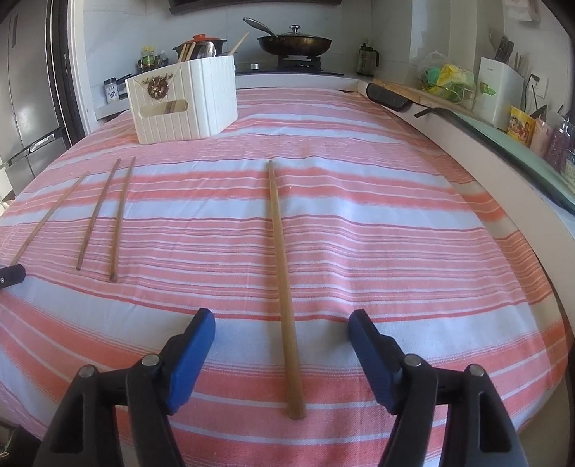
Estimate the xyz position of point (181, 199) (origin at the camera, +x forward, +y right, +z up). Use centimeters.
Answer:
(20.2, -9.6, 3.2)

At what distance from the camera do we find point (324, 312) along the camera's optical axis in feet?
0.391

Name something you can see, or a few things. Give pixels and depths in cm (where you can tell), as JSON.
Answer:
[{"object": "frying pan", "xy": [292, 43]}, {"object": "white ribbed utensil holder", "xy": [184, 100], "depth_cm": 27.8}]

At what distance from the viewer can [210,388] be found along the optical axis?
8.6 cm

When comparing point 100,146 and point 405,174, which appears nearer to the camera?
point 405,174

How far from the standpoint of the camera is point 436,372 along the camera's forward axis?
0.192ft

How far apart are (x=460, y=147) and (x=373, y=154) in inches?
5.64

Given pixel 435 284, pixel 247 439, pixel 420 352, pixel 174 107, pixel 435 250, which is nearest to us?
pixel 247 439

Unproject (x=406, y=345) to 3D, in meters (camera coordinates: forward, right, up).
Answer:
(0.104, 0.064, -0.058)

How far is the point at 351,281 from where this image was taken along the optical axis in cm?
13.6

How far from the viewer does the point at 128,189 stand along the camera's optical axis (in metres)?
0.219

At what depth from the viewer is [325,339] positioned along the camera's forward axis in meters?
0.107

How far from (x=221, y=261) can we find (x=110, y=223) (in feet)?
0.418

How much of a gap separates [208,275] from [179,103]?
0.279 m

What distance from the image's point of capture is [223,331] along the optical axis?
0.110 meters

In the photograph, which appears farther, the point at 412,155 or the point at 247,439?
the point at 412,155

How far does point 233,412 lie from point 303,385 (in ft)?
0.109

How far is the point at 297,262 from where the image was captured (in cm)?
14.6
